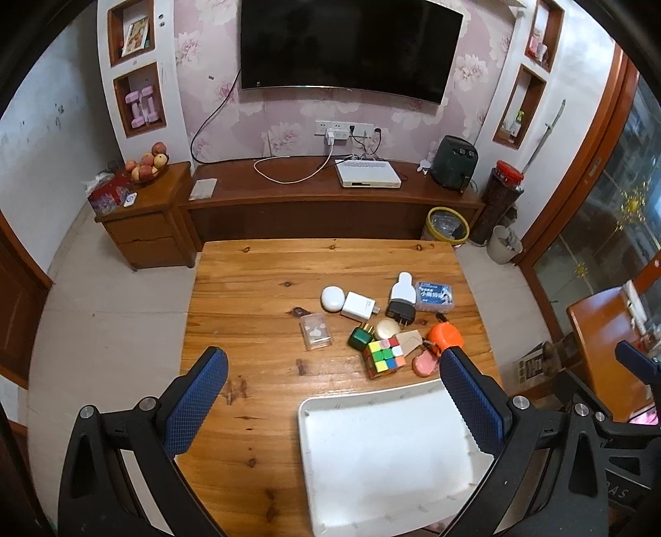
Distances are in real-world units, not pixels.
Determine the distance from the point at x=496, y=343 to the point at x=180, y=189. 187.7 cm.
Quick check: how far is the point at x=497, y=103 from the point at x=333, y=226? 131.3 cm.
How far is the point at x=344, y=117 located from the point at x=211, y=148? 78.0 cm.
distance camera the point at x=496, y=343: 118.7 cm.
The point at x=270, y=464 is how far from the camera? 31.9 cm.
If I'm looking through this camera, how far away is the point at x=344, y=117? 120.2 cm.
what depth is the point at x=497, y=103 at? 102.1 cm.
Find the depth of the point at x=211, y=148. 121.7 cm.
